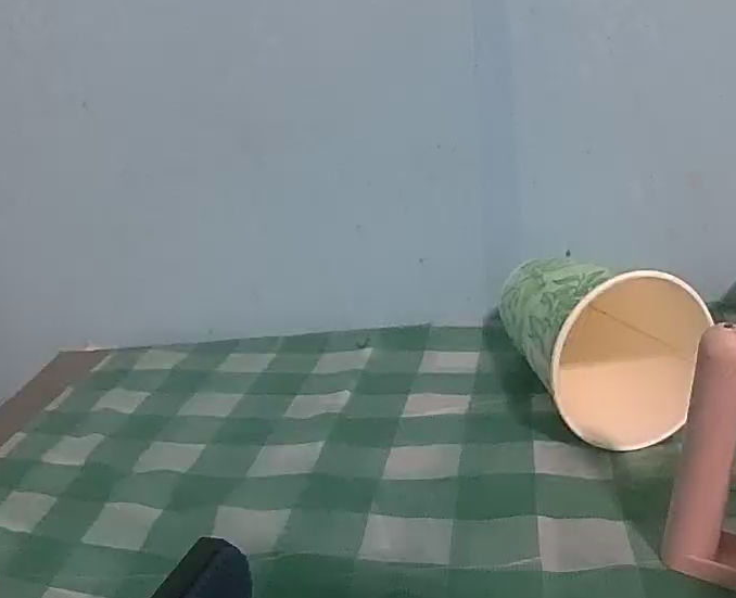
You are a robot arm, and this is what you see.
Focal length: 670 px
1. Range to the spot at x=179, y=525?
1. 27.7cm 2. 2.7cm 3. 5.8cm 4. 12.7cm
1
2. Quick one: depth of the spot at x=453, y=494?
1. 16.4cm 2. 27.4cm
2
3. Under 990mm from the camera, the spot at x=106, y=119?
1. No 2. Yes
2
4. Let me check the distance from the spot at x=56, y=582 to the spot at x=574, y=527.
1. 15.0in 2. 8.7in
2
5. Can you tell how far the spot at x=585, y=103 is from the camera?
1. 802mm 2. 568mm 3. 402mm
3
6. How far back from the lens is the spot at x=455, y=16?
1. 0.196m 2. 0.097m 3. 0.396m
3
